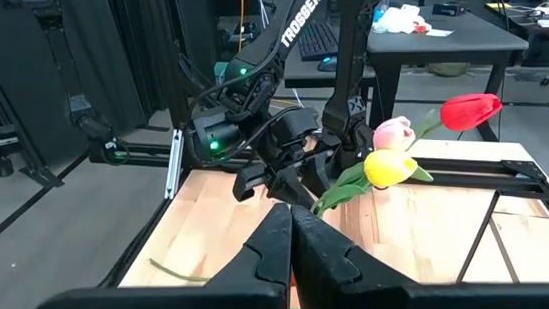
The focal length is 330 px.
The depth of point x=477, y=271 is 0.506 m.
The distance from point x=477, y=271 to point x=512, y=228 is 0.161 m.
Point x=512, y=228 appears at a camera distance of 0.382 m.
